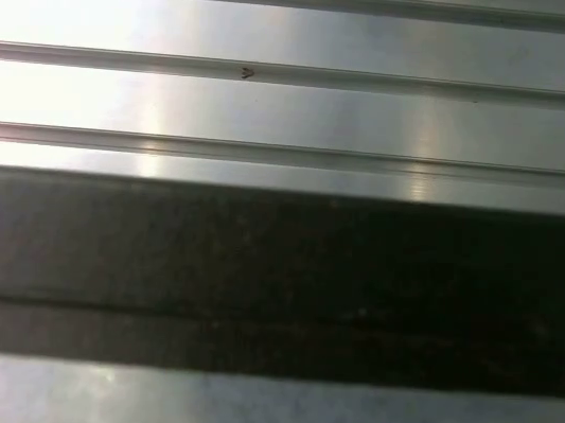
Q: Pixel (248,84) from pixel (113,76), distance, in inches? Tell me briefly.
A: ~2.6 inches
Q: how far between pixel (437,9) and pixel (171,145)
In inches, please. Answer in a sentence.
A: That's roughly 5.8 inches.
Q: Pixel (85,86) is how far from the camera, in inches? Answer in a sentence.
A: It's about 7.8 inches away.
